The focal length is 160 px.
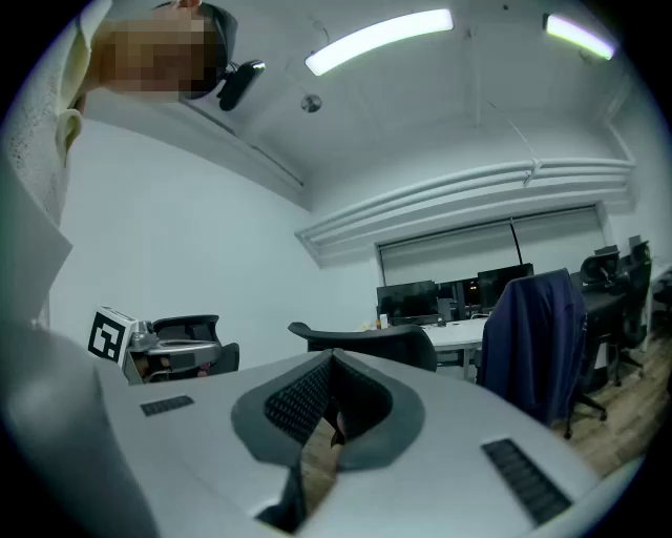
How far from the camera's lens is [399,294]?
161.5cm

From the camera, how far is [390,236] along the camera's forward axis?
1928 millimetres

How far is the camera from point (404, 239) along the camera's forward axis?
1.96 metres

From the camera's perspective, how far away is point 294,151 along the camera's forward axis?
6.830ft

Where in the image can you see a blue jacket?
(536, 337)

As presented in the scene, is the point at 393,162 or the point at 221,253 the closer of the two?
the point at 221,253

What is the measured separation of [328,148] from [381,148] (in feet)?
2.62

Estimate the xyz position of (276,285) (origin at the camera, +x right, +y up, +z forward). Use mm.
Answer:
(-642, -174, 1635)

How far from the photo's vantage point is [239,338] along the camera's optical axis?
118.9cm

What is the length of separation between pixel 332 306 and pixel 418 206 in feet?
5.58

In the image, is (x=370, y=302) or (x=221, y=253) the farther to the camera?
(x=370, y=302)

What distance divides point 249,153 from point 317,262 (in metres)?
1.73

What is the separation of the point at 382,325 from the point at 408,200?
135.0cm

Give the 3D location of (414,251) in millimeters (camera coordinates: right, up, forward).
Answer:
(1009, 226, 1937)

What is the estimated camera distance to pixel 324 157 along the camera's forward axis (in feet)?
7.33

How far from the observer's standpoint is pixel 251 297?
1369mm

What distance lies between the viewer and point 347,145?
202.2cm
